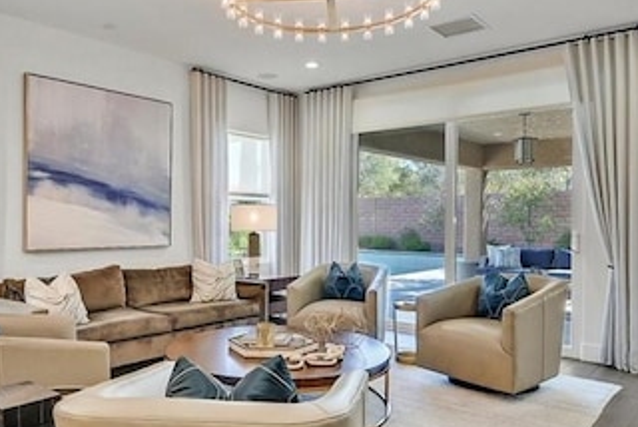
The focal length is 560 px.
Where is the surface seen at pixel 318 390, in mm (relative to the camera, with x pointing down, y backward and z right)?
(865, -2732, -13)

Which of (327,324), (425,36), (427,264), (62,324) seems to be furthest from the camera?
(427,264)

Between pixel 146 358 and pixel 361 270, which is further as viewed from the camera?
pixel 361 270

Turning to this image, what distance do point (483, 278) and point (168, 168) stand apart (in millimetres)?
3065

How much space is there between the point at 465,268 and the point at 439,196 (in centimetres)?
80

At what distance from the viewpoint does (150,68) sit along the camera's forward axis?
530cm

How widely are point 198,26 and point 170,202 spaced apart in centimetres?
175

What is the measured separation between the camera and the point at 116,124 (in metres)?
4.97

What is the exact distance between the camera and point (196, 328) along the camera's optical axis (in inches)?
183

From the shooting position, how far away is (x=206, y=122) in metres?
5.73

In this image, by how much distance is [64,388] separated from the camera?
2.30 m

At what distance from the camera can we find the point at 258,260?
19.6ft

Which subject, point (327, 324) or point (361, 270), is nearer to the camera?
point (327, 324)

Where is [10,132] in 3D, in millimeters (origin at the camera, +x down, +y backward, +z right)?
(-640, -4289, -2452)

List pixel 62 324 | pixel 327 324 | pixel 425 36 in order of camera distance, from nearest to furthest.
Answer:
pixel 62 324, pixel 327 324, pixel 425 36

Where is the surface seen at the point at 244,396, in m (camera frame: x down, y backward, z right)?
(0.48, -1.45, -0.20)

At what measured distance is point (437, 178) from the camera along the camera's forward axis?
6106 mm

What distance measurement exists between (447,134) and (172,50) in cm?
291

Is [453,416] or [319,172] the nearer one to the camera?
[453,416]

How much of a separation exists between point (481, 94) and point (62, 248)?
4189mm

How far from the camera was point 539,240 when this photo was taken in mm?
5453

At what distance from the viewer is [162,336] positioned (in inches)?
172

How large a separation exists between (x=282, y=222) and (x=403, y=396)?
11.0 feet
